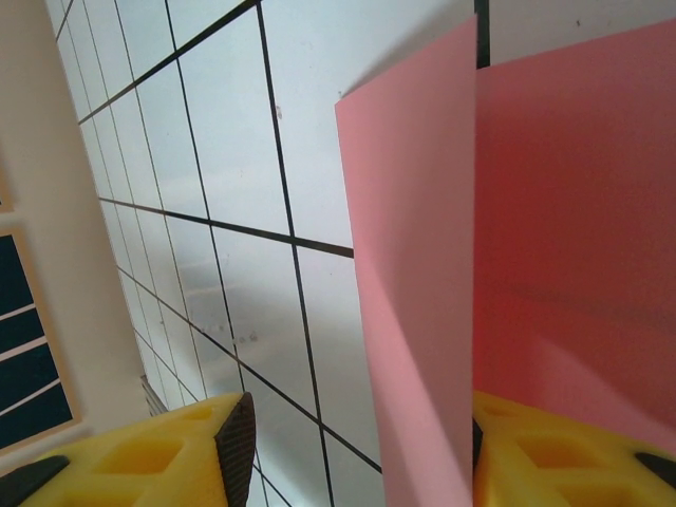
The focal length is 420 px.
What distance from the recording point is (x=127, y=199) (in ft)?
1.44

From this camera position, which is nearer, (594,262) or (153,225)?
(594,262)

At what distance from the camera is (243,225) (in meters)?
0.23

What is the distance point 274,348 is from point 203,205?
10.3cm

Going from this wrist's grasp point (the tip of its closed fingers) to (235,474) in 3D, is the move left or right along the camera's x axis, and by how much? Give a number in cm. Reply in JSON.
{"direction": "left", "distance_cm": 2.3}

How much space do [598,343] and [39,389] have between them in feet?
2.49

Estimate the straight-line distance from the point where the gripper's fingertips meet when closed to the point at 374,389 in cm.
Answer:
7.7

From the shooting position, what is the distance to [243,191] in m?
0.22

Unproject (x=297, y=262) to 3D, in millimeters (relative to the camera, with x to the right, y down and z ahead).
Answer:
(-19, 2, 194)

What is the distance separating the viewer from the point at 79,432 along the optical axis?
669 mm

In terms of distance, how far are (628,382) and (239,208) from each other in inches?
7.41

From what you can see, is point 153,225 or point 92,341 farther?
point 92,341

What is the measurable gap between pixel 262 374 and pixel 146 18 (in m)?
0.24

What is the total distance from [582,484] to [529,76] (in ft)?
0.26

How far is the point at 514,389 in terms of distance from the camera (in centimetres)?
11.7

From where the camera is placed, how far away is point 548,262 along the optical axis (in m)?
0.10

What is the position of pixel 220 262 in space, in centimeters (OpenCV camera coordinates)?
(-7.7, 0.3, 27.3)

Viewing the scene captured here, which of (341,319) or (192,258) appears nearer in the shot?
(341,319)

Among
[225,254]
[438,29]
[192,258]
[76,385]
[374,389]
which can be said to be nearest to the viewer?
[438,29]

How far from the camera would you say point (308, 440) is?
9.32 inches

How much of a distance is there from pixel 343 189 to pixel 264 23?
76mm

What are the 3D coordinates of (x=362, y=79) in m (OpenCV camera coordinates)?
(0.008, -0.056, 0.132)

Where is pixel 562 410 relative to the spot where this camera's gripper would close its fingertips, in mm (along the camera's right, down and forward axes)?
(56, 5, 14)

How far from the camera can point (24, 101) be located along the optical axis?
1.840ft

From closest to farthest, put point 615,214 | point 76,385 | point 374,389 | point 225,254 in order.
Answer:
point 615,214 → point 374,389 → point 225,254 → point 76,385

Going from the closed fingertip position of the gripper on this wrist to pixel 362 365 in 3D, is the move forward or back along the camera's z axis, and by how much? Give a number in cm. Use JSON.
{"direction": "forward", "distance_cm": 8.1}

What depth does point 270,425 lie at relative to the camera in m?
0.28
